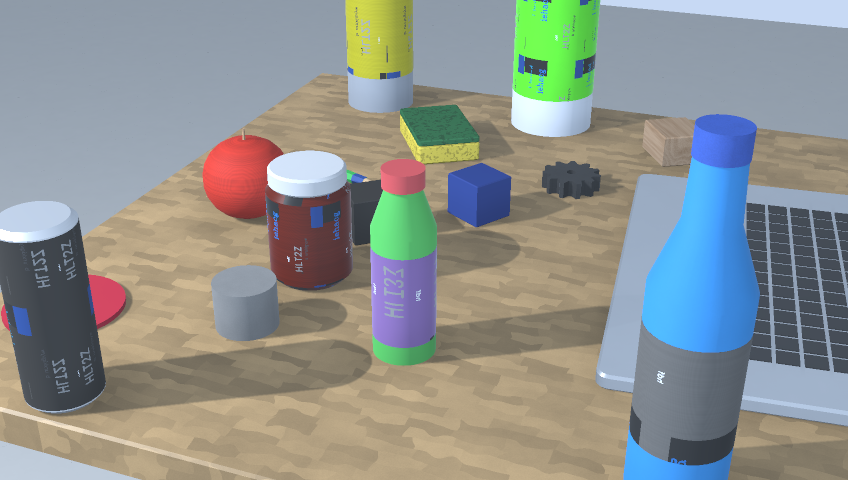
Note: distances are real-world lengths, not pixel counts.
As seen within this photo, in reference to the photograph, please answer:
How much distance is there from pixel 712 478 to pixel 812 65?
4.19m

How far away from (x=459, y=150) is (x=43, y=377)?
0.51 m

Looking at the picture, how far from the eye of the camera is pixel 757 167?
105.6 centimetres

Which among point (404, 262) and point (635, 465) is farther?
point (404, 262)

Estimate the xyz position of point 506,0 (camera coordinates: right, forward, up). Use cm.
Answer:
(42.3, 535.4, 122.9)

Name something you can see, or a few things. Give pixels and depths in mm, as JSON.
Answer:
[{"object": "block", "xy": [669, 140], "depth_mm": 1043}]

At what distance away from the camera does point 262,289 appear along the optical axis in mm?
760

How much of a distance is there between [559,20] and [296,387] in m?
0.53

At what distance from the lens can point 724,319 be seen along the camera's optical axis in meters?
0.54

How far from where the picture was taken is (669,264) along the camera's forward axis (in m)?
0.55

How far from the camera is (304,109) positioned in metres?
1.20

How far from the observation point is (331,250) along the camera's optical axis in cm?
81.6

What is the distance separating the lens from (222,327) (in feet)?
2.52

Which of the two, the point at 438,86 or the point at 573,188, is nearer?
the point at 573,188

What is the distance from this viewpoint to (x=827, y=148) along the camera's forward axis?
1.10 metres

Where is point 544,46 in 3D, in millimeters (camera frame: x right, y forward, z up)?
(125, 1086, 201)

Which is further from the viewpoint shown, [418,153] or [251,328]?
[418,153]

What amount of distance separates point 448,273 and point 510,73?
3535mm
